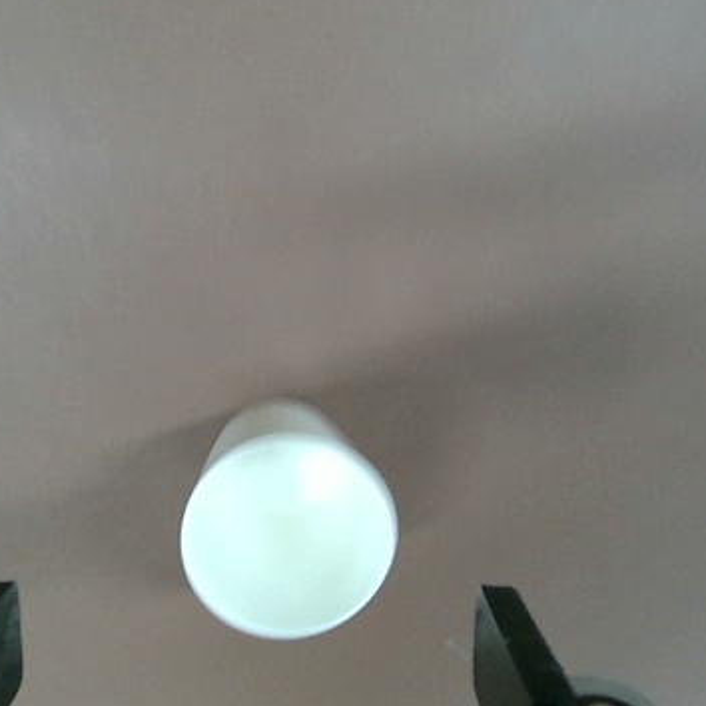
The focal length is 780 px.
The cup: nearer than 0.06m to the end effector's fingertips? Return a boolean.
false
